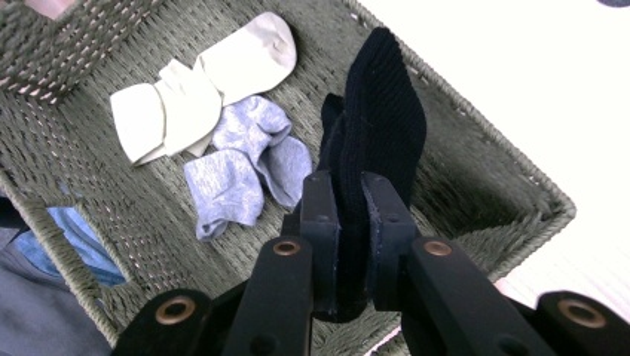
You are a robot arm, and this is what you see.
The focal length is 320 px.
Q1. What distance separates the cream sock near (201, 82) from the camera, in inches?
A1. 12.5in

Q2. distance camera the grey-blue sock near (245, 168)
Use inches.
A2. 11.1in

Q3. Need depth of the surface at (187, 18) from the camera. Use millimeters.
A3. 338mm

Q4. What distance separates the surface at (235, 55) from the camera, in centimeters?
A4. 31.8cm

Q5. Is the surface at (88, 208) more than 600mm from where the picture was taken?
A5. no

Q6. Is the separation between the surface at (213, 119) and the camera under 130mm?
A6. no

